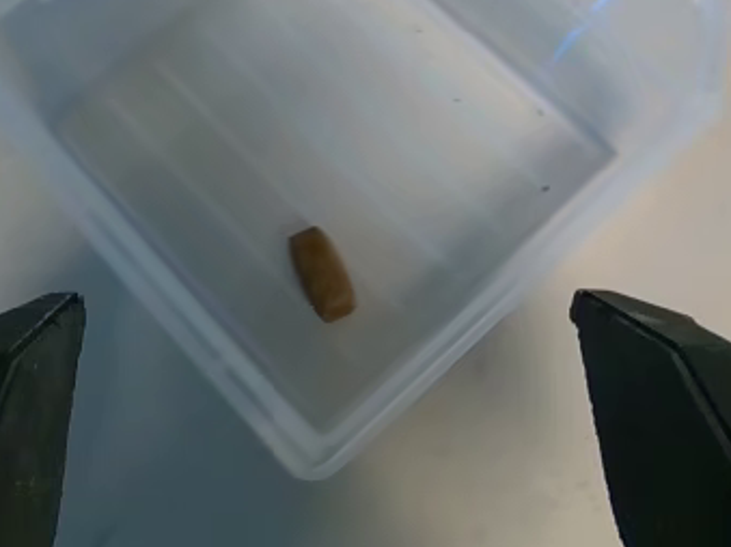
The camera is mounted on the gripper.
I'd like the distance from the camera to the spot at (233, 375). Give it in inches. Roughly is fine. That's 7 inches.
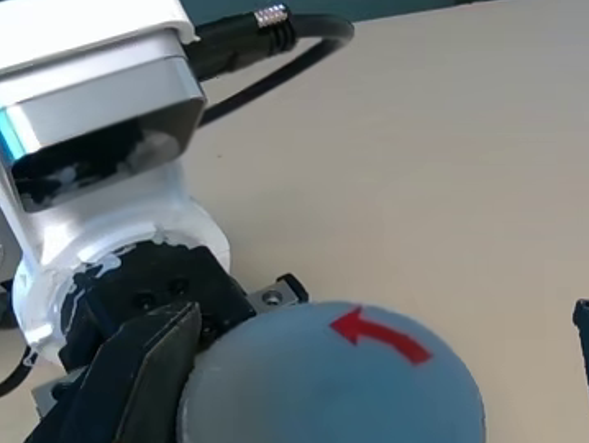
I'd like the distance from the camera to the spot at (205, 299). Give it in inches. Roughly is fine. That's 7 inches.
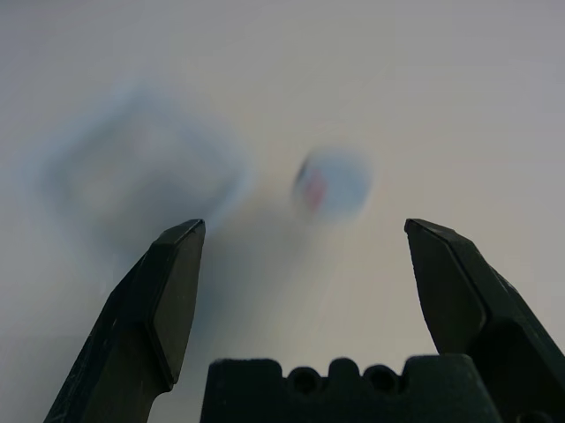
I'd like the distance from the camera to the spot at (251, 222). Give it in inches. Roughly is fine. That's 10 inches.
